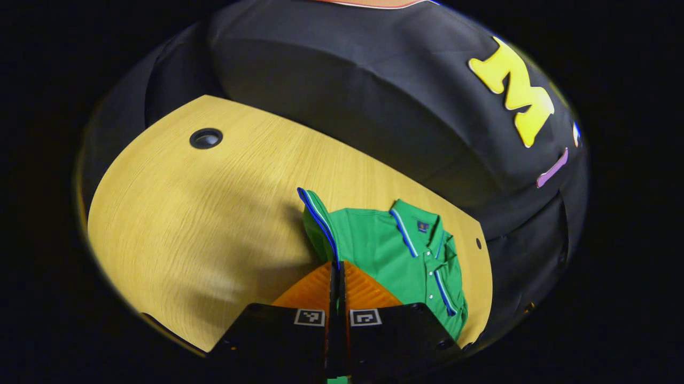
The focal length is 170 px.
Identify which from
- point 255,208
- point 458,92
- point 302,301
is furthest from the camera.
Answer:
point 458,92

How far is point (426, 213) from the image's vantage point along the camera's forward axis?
30.4 cm

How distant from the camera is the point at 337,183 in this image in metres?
0.24

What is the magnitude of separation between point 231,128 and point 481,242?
2.476 ft

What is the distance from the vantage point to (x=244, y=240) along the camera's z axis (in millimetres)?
138

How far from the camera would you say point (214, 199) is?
0.14 meters

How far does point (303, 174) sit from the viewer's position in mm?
222

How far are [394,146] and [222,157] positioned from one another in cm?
30.0

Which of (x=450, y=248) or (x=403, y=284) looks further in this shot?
(x=450, y=248)

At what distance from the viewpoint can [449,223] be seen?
1.160 feet

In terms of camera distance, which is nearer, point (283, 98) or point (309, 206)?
point (309, 206)

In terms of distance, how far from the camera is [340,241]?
192mm

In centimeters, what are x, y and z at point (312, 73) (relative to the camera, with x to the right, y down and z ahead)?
(-4.3, -21.9, 20.2)

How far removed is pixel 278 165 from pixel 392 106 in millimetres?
214

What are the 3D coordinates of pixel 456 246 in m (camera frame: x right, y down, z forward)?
(0.262, 0.129, 0.307)

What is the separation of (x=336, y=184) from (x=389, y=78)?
0.699 feet

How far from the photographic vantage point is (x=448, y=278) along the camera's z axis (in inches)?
9.17

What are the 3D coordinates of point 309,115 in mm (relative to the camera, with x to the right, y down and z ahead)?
(-56, -165, 274)

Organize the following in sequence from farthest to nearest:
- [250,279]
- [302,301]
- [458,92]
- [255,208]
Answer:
[458,92]
[255,208]
[250,279]
[302,301]

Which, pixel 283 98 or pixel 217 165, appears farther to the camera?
pixel 283 98

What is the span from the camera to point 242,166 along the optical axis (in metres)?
0.18

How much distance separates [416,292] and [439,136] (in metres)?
0.32

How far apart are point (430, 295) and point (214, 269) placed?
0.29m
